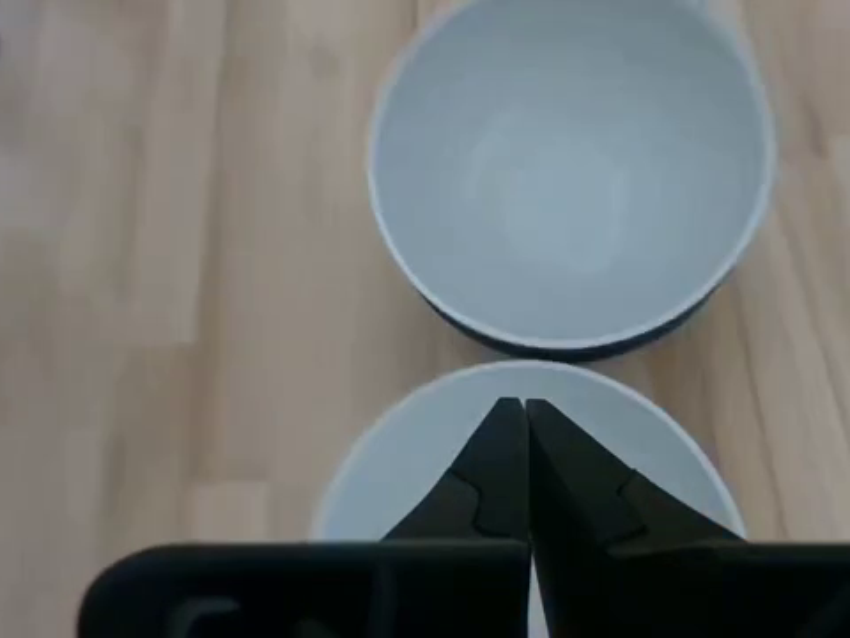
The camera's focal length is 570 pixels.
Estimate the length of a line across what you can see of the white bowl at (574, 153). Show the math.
Actual size: about 14.8 cm
Opposite edges: (369, 178), (771, 178)
Apparent size = 771 - 369 = 402 px
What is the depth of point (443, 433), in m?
0.23
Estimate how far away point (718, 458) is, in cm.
27.8
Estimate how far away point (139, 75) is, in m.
0.40
